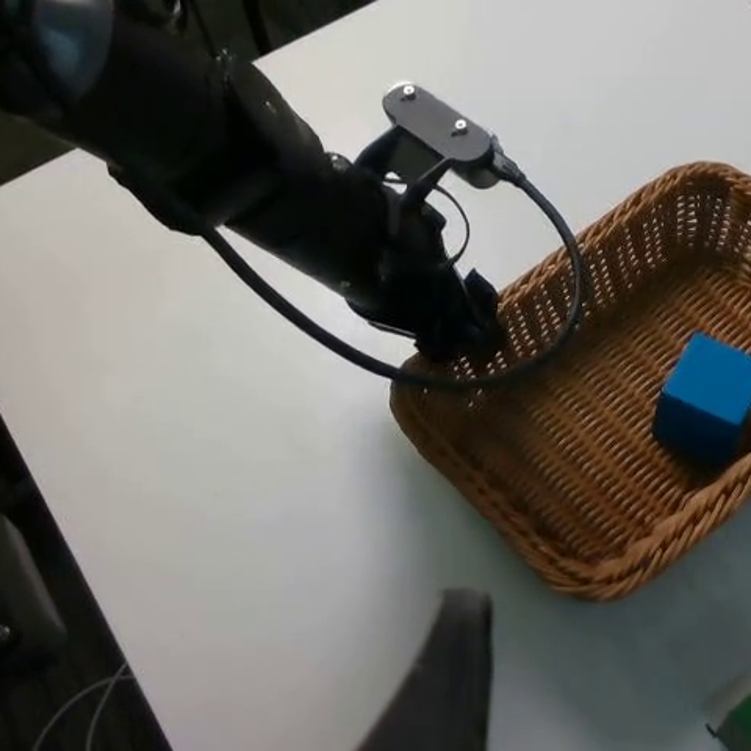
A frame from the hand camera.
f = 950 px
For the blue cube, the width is 0.050 metres.
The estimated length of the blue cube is 0.073 metres.
